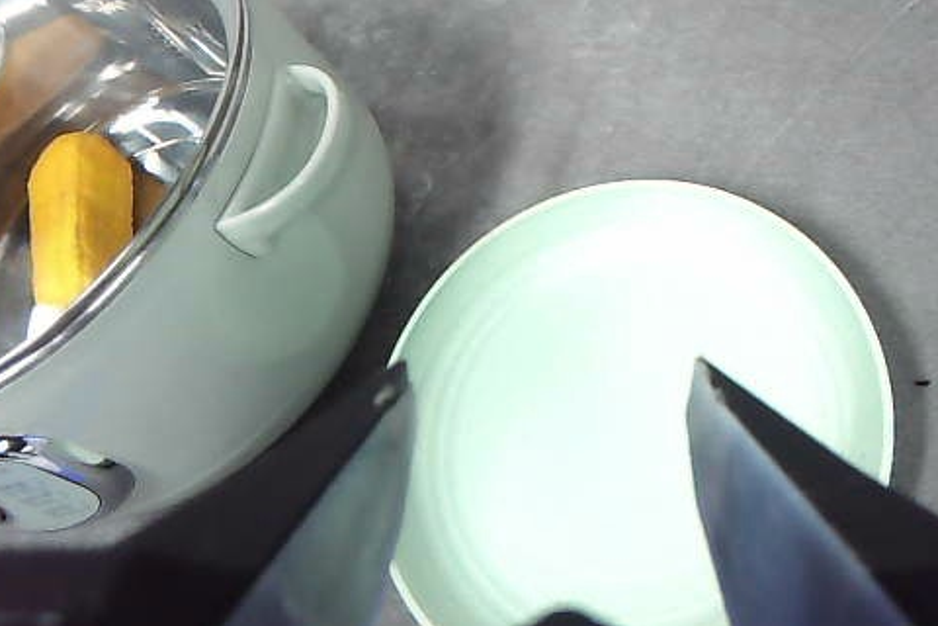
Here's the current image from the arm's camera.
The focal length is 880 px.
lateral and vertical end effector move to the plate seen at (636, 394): Right: 3 cm, down: 12 cm
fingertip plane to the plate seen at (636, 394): 19 cm
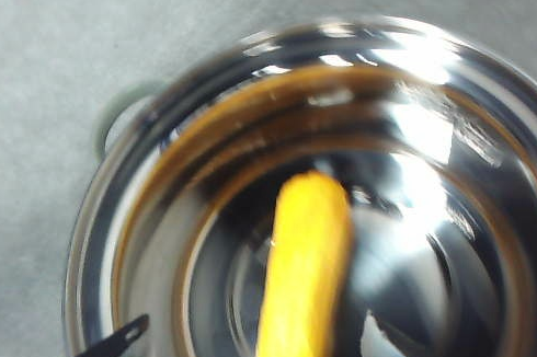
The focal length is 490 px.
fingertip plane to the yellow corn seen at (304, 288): 11 cm
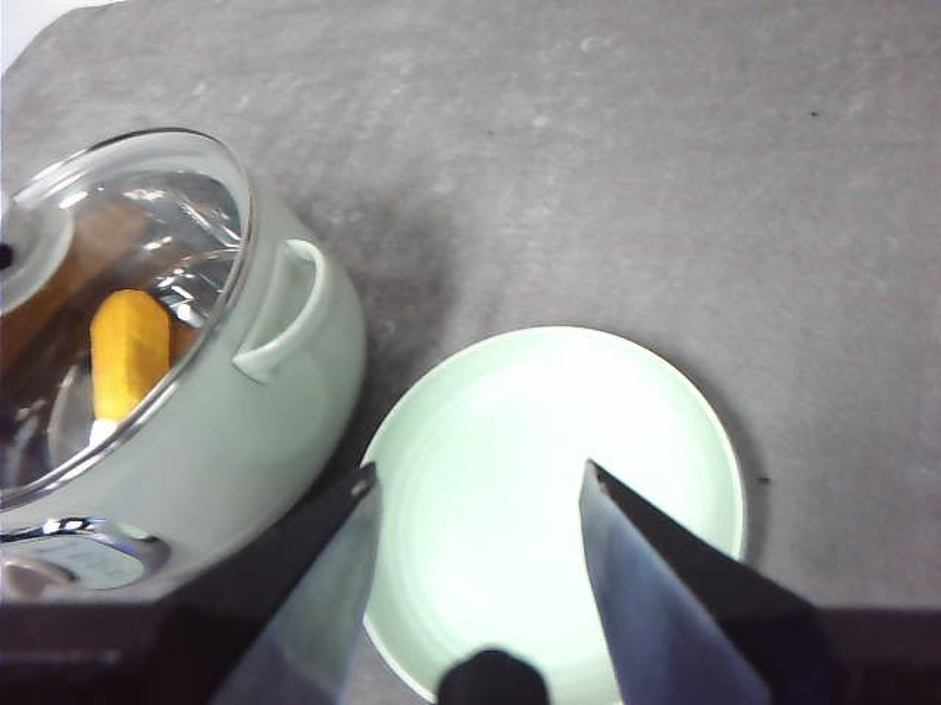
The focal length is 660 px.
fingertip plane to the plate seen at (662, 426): 19 cm
